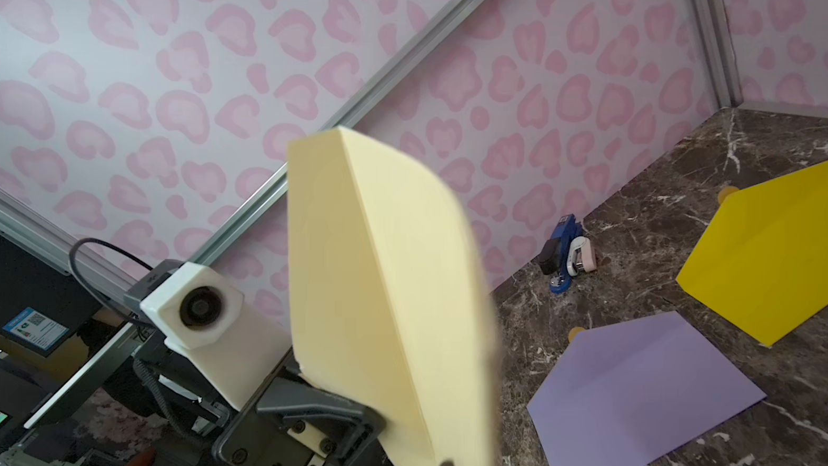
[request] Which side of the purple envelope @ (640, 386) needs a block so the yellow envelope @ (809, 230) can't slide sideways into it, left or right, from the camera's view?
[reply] Right
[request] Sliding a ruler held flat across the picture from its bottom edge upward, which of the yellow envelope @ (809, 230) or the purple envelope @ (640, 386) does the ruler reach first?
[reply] The purple envelope
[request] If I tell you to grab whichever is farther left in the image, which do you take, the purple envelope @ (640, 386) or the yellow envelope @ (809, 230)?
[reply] The purple envelope
